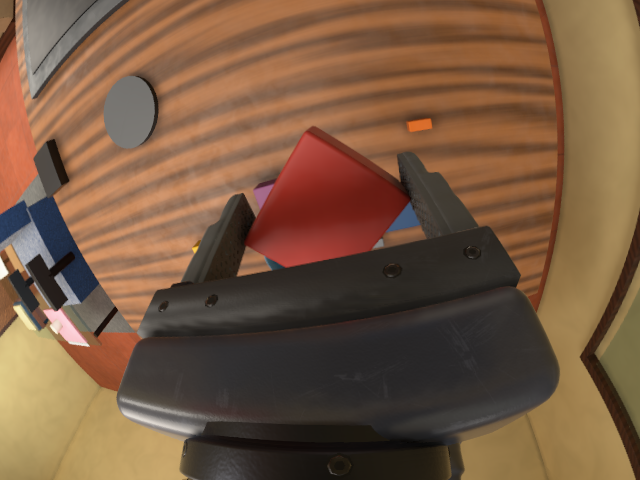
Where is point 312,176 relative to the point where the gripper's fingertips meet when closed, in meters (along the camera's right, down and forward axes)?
(-0.004, 0.002, -0.033)

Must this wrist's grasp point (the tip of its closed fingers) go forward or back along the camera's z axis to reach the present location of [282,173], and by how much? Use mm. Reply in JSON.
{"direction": "back", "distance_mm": 33}

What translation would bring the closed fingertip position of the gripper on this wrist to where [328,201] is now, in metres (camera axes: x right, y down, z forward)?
(0.003, 0.013, -0.028)

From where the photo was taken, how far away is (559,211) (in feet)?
3.690

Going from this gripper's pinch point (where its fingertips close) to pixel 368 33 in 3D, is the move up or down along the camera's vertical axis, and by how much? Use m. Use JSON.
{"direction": "up", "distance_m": 0.263}

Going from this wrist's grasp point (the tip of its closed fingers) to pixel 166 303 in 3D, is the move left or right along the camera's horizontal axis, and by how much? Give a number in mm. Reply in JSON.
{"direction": "left", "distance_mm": 51}

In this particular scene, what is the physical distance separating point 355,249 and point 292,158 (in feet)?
0.184

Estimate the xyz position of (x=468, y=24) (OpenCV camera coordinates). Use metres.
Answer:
(0.226, -0.327, 0.265)

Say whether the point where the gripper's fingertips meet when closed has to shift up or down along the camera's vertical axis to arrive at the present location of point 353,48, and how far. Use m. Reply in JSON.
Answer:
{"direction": "up", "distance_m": 0.241}

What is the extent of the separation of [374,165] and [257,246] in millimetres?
76

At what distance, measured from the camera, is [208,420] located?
0.141 feet

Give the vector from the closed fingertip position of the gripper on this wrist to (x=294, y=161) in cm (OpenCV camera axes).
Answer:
(-1.2, -0.4, -3.6)

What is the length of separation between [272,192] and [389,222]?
59mm

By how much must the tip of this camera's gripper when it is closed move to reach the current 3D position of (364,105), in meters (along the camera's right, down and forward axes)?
(0.064, -0.164, 0.197)

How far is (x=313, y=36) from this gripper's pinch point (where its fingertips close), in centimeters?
30.0

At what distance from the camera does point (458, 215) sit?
8.6cm

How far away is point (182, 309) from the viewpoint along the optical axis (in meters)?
0.071

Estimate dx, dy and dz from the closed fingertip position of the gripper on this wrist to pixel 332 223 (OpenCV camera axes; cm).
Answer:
(0.6, 2.3, -2.2)

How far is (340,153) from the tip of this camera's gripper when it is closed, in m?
0.040

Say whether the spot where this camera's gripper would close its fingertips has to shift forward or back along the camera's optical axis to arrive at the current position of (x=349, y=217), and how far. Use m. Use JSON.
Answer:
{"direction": "back", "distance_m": 0.024}
